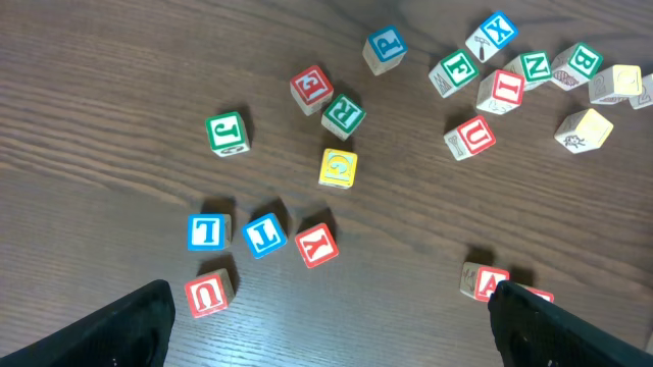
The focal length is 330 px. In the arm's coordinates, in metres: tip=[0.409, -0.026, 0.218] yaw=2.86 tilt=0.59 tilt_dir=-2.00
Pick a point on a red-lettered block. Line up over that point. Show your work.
Red-lettered block: pixel (316, 244)
Spot straight below the gripper: (304, 250)
Offset right in the image: about 0.010 m
Offset up in the image: about 0.006 m
Image right, in the arm's axes = (cos(yaw), sin(yaw)) = (cos(2.86), sin(2.86)) = (-0.961, 0.278)
Image up, in the arm's axes = (-sin(yaw), cos(yaw)) = (-0.278, -0.961)
Move = offset right * image right + offset up * image up = 0.010 * (-0.961, 0.278) + 0.006 * (-0.278, -0.961) = (-0.011, -0.003) m
Goal = tip + move = (0.409, -0.026) + (-0.011, -0.003) = (0.398, -0.029) m
Distance to move = sqrt((-0.011)^2 + (-0.003)^2) = 0.011 m
Already lined up (within 0.02 m)? 0.011 < 0.02, so yes
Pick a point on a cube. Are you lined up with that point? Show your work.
Cube: pixel (584, 132)
Spot straight below the gripper: (304, 250)
Offset right in the image: about 0.265 m
Offset up in the image: about 0.113 m
Image right, in the arm's axes = (cos(yaw), sin(yaw)) = (cos(2.86), sin(2.86)) = (-0.961, 0.278)
Image up, in the arm's axes = (-sin(yaw), cos(yaw)) = (-0.278, -0.961)
Move = offset right * image right + offset up * image up = 0.265 * (-0.961, 0.278) + 0.113 * (-0.278, -0.961) = (-0.286, -0.035) m
Goal = tip + move = (0.409, -0.026) + (-0.286, -0.035) = (0.123, -0.061) m
Distance to move = sqrt((-0.286)^2 + (-0.035)^2) = 0.288 m
Lined up (within 0.02 m)? 0.288 >= 0.02, so no
